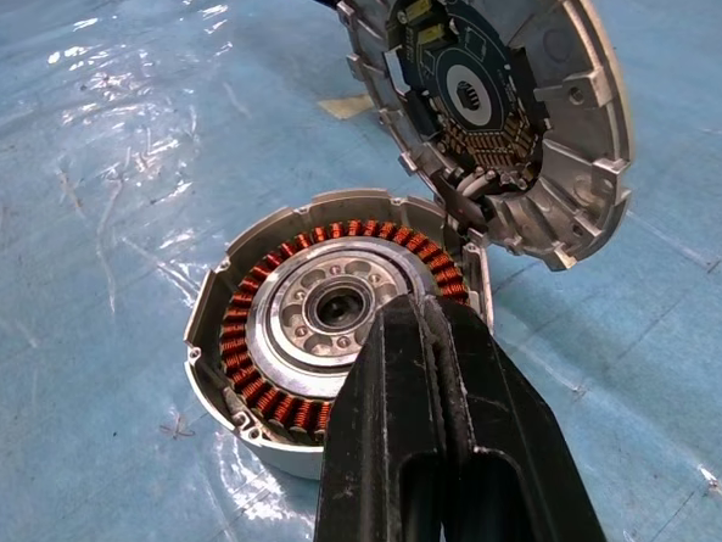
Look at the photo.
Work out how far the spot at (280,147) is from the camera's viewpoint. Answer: From the lens, the spot at (280,147) is about 25.1 centimetres away.
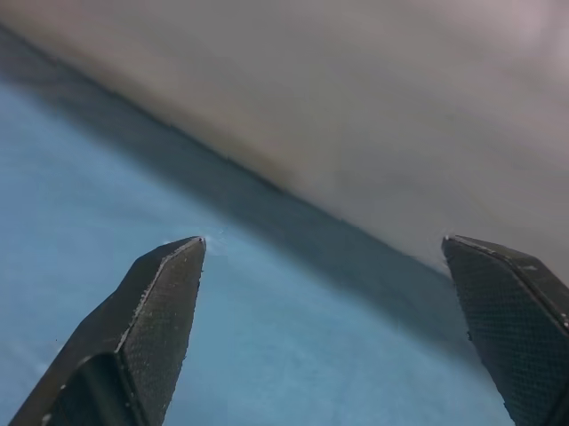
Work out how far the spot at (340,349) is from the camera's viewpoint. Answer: From the lens, the spot at (340,349) is about 27.8 centimetres away.
